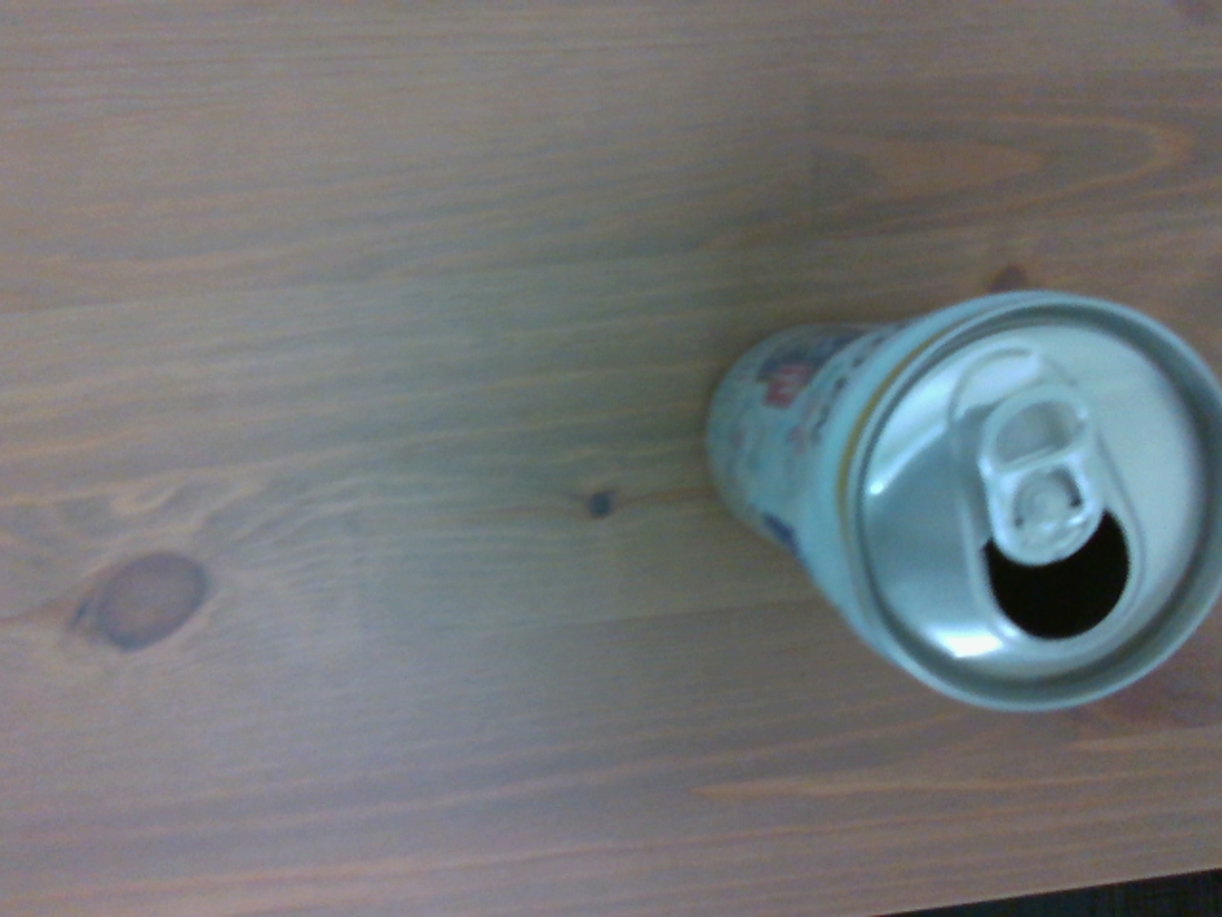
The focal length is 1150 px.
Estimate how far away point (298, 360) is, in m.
0.283
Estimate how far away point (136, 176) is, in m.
0.279
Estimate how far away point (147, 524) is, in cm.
28.4
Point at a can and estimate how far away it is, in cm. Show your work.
Position in the image: (976, 505)
Endpoints: (964, 302), (964, 700)
Size in the image = 700 - 302 = 398 px
Actual size ≈ 5.2 cm
Distance = focal length · actual size / size in the image = 1150 · 5.2 / 398 = 15.0 cm
